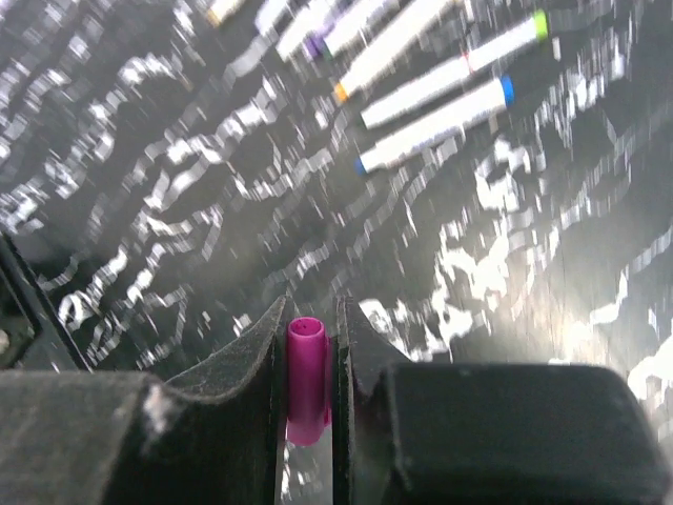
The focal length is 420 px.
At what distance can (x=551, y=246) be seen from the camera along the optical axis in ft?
0.802

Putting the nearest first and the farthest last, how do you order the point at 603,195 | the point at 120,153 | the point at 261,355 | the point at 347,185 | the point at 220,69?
the point at 261,355
the point at 603,195
the point at 347,185
the point at 220,69
the point at 120,153

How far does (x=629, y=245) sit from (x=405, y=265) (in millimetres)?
128

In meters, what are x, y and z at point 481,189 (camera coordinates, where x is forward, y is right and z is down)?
(0.263, 0.092, -0.042)

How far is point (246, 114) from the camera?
0.335 m

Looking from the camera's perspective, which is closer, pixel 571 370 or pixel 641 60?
pixel 571 370

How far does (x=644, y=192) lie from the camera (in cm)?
23.3

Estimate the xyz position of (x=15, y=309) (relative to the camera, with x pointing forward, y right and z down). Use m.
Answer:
(0.378, -0.297, 0.049)

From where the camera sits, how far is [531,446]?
3.1cm

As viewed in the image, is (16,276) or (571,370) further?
(16,276)

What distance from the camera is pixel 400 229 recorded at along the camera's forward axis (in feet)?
0.908

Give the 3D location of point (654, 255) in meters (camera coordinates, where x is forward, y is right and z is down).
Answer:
(0.227, 0.176, -0.001)

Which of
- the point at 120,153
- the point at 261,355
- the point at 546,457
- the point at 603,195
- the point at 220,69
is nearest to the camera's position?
the point at 546,457

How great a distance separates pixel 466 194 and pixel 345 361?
0.204 meters

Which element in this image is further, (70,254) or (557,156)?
(70,254)

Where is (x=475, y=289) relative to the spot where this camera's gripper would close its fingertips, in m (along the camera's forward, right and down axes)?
(0.105, 0.093, 0.004)

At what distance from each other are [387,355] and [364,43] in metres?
0.285

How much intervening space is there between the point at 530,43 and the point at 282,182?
7.59 inches

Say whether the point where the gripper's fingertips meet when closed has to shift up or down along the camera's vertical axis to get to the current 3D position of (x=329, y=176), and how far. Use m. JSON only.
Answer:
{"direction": "up", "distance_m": 0.075}

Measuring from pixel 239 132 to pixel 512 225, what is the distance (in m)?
0.220

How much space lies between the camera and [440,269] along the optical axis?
264 mm

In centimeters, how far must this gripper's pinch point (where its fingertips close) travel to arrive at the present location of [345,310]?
2.8

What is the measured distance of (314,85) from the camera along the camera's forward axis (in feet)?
1.042

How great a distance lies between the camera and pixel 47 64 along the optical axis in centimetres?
43.3

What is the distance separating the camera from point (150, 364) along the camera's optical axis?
326mm

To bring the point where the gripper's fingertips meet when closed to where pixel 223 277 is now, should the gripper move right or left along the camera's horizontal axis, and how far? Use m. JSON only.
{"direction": "left", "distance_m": 0.079}

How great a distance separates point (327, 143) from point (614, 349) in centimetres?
22.4
